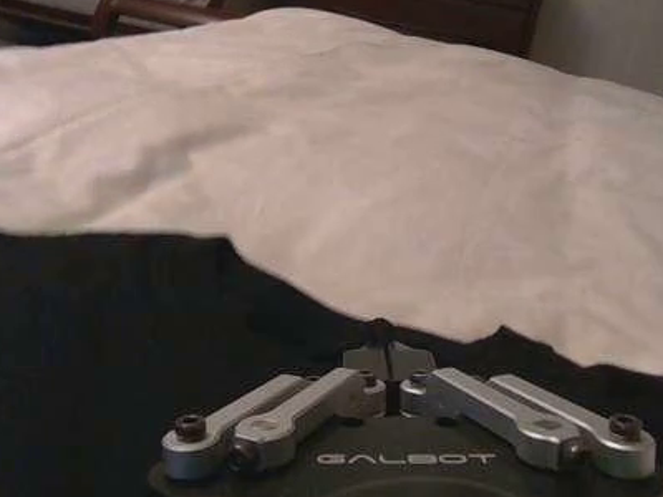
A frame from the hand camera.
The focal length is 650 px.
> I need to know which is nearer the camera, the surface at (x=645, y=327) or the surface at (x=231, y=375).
The surface at (x=231, y=375)
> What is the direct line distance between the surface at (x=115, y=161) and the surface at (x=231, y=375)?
246 mm
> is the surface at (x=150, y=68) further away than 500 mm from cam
Yes
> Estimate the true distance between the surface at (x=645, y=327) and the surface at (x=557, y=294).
56 mm
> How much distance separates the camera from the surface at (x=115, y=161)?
471 mm
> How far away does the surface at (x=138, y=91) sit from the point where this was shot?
610 mm
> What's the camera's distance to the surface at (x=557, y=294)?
420 mm
